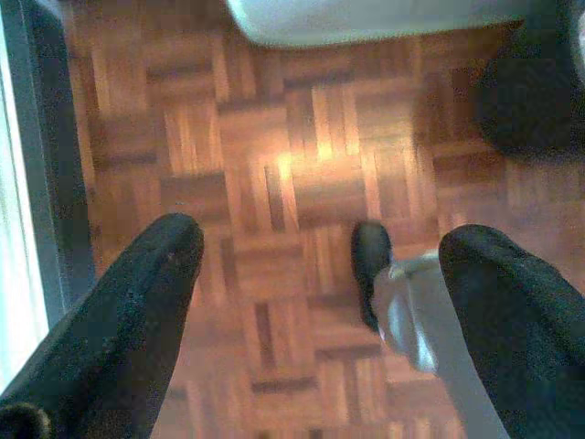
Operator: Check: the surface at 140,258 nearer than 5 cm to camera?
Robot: Nope.
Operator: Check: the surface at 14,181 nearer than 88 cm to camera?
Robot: Yep.
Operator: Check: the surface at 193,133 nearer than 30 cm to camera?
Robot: Nope.
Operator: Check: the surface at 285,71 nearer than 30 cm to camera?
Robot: Nope.
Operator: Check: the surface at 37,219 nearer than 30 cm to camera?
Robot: Nope.
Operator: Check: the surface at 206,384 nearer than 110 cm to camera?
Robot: Yep.
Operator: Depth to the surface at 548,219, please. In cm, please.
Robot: 63
